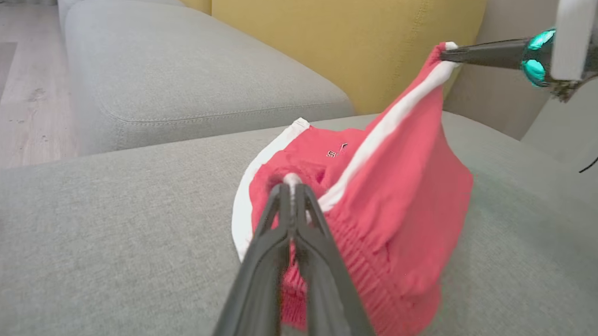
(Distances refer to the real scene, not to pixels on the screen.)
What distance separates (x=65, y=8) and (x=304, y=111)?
129.1 centimetres

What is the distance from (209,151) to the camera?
0.312 metres

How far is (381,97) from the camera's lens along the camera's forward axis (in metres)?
0.714

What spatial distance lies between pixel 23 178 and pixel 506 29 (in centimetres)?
100.4

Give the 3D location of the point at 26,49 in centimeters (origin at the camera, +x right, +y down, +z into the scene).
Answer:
(-148.0, -64.8, 143.6)

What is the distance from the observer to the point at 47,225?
19.0 cm

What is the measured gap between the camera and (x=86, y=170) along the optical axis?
0.827 ft

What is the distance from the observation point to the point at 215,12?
52.28 inches

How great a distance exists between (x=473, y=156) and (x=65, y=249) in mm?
493

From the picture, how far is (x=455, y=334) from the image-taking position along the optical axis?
182 mm

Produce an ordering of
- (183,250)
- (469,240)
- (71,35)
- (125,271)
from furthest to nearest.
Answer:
(71,35) → (469,240) → (183,250) → (125,271)

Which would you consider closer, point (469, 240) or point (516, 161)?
point (469, 240)

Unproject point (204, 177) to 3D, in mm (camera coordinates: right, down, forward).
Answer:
(-90, 9, 267)

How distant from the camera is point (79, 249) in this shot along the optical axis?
17.8 cm

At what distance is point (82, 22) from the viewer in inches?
31.90

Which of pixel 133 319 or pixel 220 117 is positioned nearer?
pixel 133 319

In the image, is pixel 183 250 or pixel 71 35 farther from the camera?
pixel 71 35

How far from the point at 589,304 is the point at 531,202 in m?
0.140

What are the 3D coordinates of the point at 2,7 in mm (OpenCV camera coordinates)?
(-2370, -1294, 2069)

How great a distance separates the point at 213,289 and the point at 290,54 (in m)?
0.880

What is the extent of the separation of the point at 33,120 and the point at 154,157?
101.0 centimetres

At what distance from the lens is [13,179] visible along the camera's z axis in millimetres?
228

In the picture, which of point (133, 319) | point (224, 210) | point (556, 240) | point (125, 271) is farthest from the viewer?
point (556, 240)
